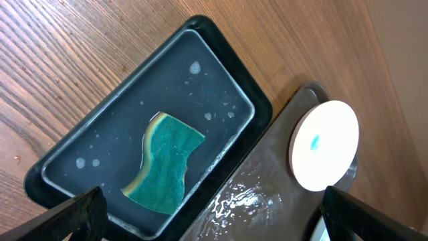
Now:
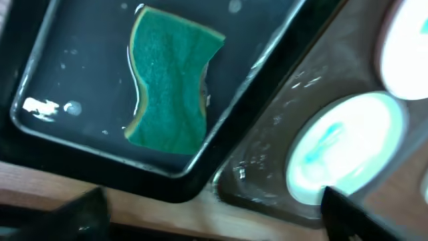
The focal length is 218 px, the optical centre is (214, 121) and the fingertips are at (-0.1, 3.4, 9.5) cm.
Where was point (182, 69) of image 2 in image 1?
[177, 151]
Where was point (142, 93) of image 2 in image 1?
[146, 163]
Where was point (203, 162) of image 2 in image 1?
[174, 224]
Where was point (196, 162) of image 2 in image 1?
[168, 224]
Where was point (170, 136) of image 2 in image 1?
[159, 197]
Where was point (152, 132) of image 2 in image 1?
[147, 192]
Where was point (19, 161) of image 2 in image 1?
[41, 202]
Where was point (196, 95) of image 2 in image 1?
[182, 169]
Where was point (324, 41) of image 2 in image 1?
[259, 146]
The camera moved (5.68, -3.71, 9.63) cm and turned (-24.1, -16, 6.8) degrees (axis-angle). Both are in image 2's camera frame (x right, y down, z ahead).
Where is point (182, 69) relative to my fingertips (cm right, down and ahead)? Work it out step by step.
Match in image 1: (177, 151)
Lens distortion: small
Corrected for the turn = (177, 151) rotated by (24.1, 16, -6.8) degrees = (237, 58)
Parallax in x = 237 - 182 = 55 px
Pixels from centre = 237 - 214 = 23 px
Depth = (focal length * move right - pixels from centre * move ahead) / parallax = (218 * 5.68 - 23 * 9.63) / 55 = (1238.24 - 221.49) / 55 = 1016.75 / 55 = 18.5 cm
Right of the camera = (x - centre x) * depth / focal length = (182 - 214) * 18.5 / 218 = -2.7 cm
Down from the camera = (y - centre y) * depth / focal length = (69 - 121) * 18.5 / 218 = -4.4 cm
From the fingertips = (right, down, depth) - fingertips = (-2.7, -4.4, 18.5) - (-0.1, 3.4, 9.5) = (-2.6, -7.8, 9.0) cm
Between the fingers? no
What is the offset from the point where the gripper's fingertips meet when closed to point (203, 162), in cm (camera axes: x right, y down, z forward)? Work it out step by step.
Match in image 1: (174, 224)
Lens distortion: small
Corrected for the turn = (174, 224) rotated by (24.1, 16, -6.8) degrees = (243, 125)
Parallax in x = 243 - 203 = 40 px
Pixels from centre = 243 - 214 = 29 px
Depth = (focal length * move right - pixels from centre * move ahead) / parallax = (218 * 5.68 - 29 * 9.63) / 40 = (1238.24 - 279.27) / 40 = 958.97 / 40 = 24.0 cm
Right of the camera = (x - centre x) * depth / focal length = (203 - 214) * 24.0 / 218 = -1.2 cm
Down from the camera = (y - centre y) * depth / focal length = (162 - 121) * 24.0 / 218 = 4.5 cm
From the fingertips = (right, down, depth) - fingertips = (-1.2, 4.5, 24.0) - (-0.1, 3.4, 9.5) = (-1.1, 1.1, 14.5) cm
Between the fingers? no
